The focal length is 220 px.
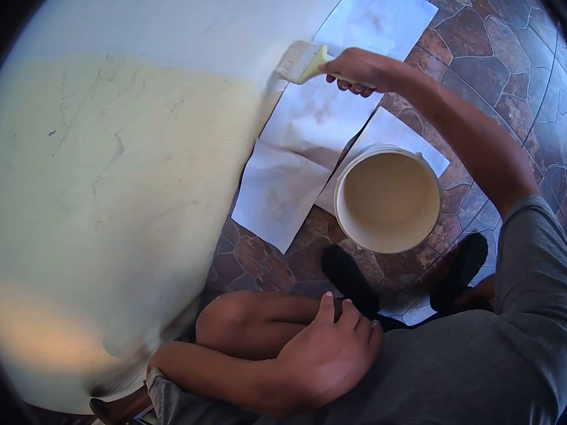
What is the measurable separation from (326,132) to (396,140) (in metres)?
0.164

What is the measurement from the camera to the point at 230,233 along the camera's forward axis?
73.7 centimetres

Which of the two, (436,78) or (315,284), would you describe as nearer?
(436,78)

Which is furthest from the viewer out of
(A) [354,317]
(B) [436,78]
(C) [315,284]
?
(C) [315,284]

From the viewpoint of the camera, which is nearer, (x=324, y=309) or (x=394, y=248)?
(x=324, y=309)

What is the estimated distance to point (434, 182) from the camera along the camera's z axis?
0.890 feet

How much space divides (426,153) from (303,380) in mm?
486

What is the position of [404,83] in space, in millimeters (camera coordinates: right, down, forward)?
(158, -175, 220)

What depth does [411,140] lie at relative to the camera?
0.409 metres

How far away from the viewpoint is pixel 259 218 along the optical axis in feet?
2.134

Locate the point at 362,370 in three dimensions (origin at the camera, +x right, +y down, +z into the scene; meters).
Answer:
(0.072, 0.152, 0.157)

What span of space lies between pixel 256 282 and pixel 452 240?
667 millimetres

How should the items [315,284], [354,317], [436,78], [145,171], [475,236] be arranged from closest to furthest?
[354,317], [145,171], [436,78], [475,236], [315,284]

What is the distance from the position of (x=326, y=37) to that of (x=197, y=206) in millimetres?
525

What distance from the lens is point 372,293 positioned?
595 mm

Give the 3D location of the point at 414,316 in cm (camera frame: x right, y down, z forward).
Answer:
(42.9, 34.6, 56.4)

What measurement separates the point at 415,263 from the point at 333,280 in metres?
0.252

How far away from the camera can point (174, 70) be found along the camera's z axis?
211 millimetres

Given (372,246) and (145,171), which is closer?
(145,171)

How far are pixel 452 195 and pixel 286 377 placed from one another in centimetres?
51.6

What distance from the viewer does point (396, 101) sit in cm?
39.9

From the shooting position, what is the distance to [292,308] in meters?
0.313

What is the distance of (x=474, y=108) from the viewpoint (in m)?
0.159
